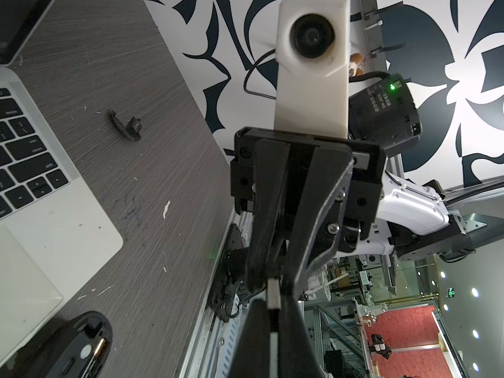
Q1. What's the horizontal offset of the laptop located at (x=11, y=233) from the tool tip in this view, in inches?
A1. Left 9.1 inches

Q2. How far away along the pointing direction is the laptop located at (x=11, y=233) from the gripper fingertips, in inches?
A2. 4.5 inches

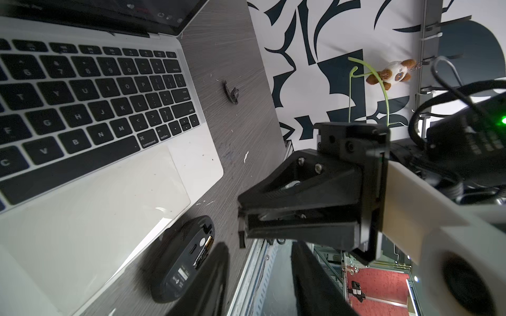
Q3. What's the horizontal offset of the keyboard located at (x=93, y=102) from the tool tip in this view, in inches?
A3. Left 6.0 inches

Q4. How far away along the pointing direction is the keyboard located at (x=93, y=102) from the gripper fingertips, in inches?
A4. 4.1 inches

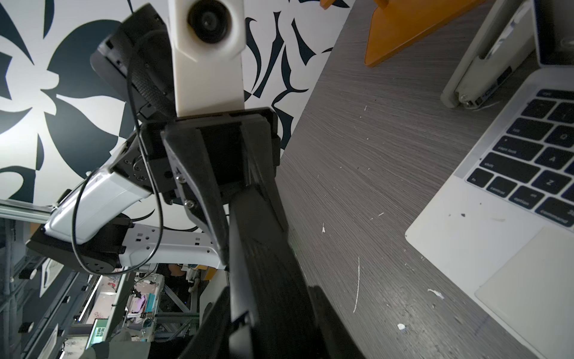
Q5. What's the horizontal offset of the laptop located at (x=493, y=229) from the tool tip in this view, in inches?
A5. Right 8.6 inches

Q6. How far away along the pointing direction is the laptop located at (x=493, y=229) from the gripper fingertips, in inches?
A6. 3.9 inches

